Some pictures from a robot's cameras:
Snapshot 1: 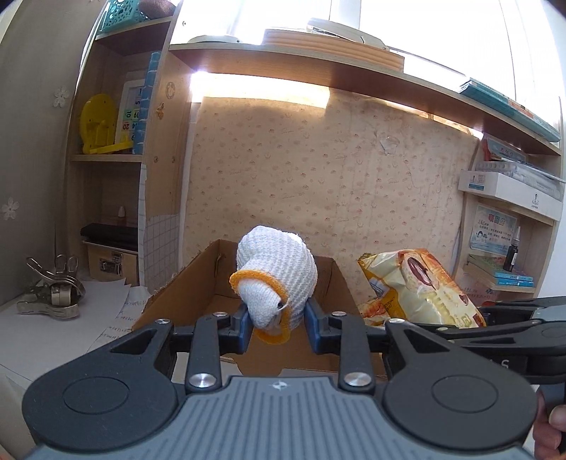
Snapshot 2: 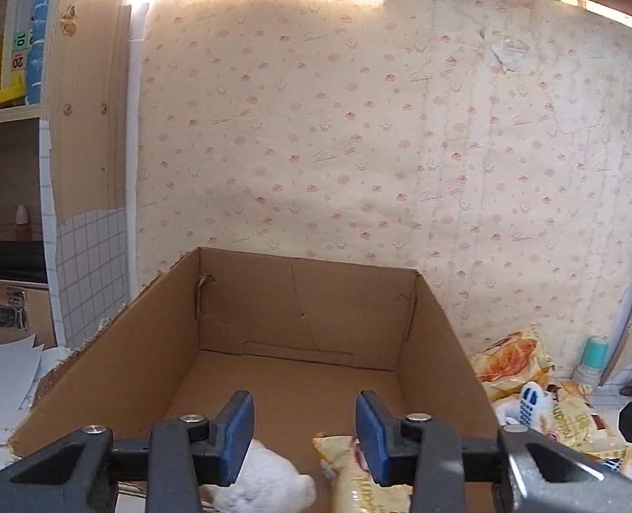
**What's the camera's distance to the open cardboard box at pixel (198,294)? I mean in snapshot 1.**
0.390 metres

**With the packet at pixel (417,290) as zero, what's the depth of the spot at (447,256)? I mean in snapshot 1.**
0.307 metres

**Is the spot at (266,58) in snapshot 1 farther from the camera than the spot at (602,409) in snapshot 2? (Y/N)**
N

